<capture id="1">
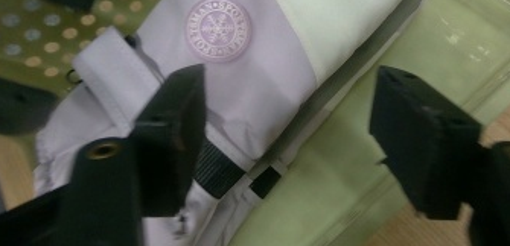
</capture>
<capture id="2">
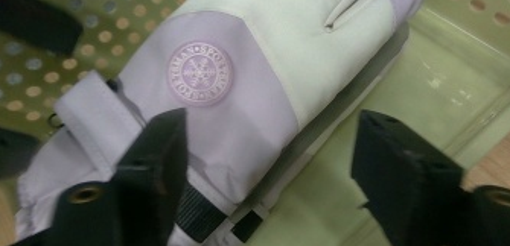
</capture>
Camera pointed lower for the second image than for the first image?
no

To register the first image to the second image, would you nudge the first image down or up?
down

